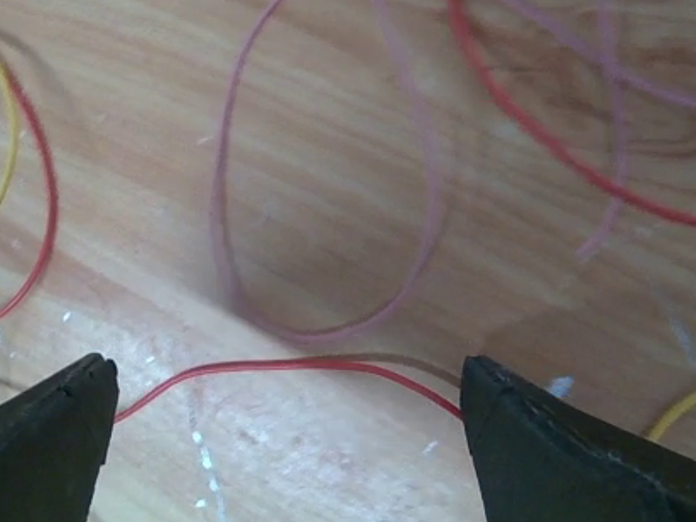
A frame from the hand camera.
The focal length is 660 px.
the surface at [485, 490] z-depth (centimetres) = 13.5
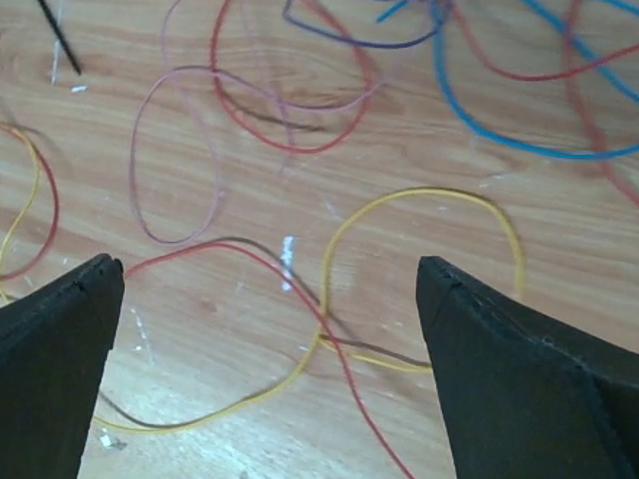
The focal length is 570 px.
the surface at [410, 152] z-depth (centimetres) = 25.4
